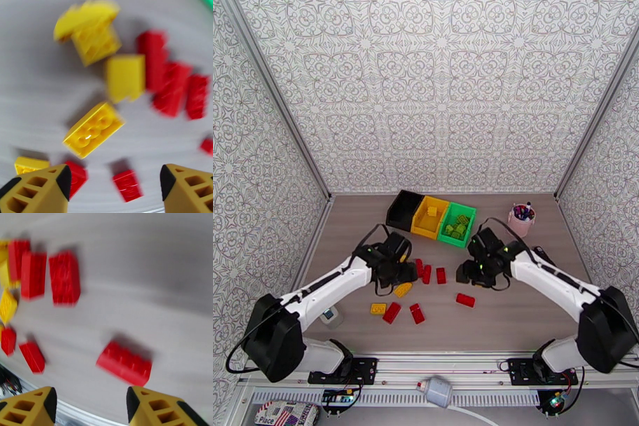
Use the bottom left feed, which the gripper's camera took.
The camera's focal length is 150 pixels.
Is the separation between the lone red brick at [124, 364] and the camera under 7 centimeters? No
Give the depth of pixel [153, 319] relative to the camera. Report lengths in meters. 0.158 meters
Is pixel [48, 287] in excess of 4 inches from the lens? Yes
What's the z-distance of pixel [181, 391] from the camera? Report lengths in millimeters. 169 millimeters
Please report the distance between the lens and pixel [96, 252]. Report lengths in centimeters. 15.7 centimeters
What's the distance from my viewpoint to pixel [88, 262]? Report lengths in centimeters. 16.4 centimeters
